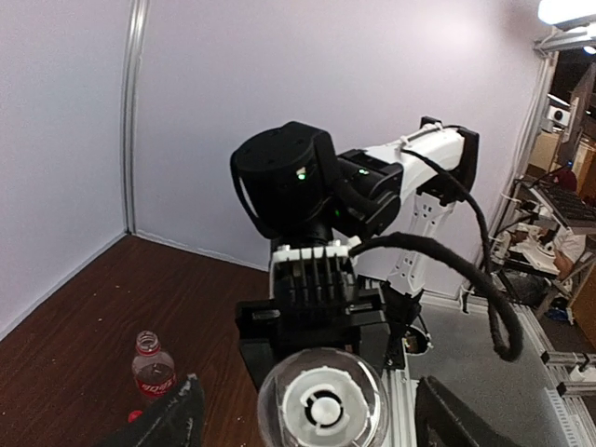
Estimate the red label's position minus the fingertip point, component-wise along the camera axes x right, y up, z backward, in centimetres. -21.2, -16.0, -25.8
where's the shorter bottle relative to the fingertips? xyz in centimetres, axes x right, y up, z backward -20.0, -13.0, -25.6
